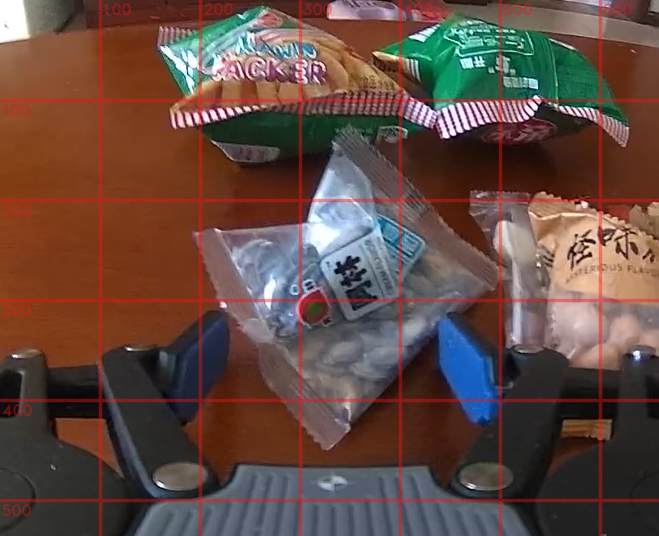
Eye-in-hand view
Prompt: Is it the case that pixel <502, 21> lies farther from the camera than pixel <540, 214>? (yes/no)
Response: Yes

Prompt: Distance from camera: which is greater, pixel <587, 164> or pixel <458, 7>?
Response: Pixel <458, 7>

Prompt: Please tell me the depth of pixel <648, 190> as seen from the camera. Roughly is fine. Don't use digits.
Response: Two hundred fifty-seven millimetres

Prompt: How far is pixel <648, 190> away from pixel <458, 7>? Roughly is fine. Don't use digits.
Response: Two thousand one hundred thirty-two millimetres

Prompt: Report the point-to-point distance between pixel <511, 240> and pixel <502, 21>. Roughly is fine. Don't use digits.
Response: Two thousand one hundred sixty millimetres

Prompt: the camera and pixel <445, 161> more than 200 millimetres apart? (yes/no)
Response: Yes

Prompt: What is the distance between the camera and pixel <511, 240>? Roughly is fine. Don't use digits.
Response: One hundred eighty-one millimetres

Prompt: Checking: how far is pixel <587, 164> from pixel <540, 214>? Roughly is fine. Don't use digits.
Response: One hundred thirty-one millimetres

